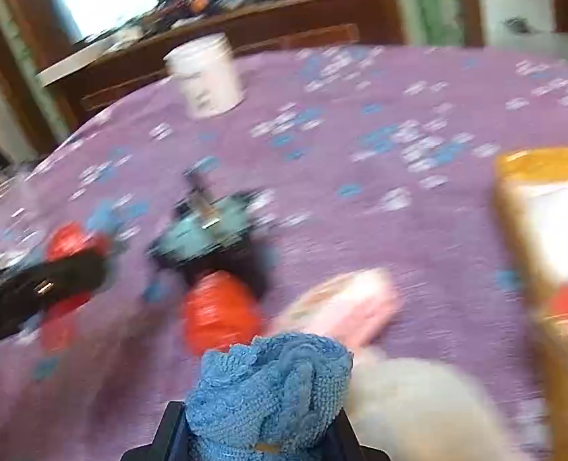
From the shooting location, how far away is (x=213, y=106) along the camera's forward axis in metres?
0.581

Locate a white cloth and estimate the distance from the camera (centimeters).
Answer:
(432, 426), 12.7 centimeters

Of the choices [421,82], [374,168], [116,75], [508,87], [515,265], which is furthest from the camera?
[116,75]

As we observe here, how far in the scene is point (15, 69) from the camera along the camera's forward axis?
1412 mm

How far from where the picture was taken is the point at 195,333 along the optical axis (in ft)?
0.628

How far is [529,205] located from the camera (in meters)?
0.220

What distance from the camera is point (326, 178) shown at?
0.368m

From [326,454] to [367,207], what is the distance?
0.783ft

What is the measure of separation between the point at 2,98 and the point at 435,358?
2067 mm

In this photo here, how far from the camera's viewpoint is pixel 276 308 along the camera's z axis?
255 mm

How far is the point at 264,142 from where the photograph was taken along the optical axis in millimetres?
467

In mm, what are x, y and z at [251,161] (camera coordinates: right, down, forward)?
(-33, -73, 433)

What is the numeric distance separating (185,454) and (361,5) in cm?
124.9

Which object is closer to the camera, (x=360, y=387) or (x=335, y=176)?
(x=360, y=387)

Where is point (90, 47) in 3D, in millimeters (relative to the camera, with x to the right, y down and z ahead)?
(-655, -681, 1258)

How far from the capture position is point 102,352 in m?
0.258

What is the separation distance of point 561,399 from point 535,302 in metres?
0.065

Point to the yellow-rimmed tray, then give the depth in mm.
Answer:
(520,244), 220 mm

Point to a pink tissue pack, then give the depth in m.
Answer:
(345, 305), 0.189 m

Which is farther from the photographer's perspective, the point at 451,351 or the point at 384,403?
the point at 451,351
